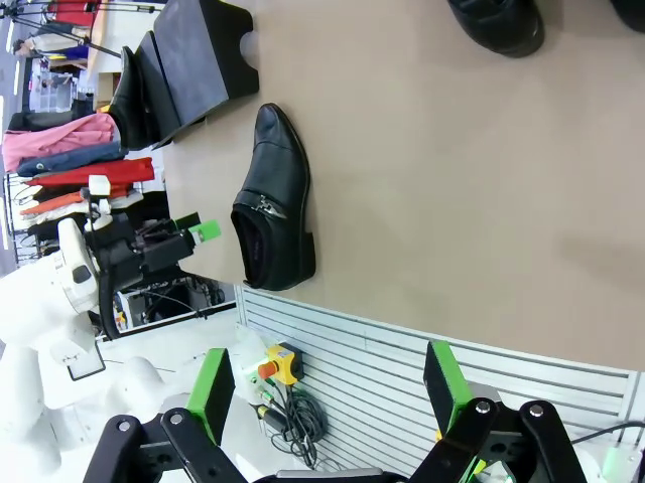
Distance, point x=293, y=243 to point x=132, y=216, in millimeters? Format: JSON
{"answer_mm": 1688}

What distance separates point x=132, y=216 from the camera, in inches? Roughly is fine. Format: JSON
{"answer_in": 72}

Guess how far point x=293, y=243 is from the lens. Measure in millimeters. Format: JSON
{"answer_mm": 504}

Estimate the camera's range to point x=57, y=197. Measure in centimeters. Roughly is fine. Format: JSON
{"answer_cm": 157}

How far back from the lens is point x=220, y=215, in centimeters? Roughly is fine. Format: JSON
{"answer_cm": 75}

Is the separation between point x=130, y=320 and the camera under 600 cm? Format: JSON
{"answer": true}

